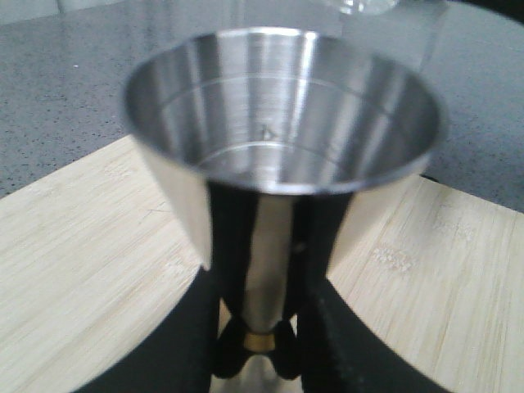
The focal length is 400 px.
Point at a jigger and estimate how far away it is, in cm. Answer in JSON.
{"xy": [279, 135], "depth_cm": 10.9}
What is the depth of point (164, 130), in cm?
8.4
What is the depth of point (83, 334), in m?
0.160
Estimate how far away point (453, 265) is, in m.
0.210
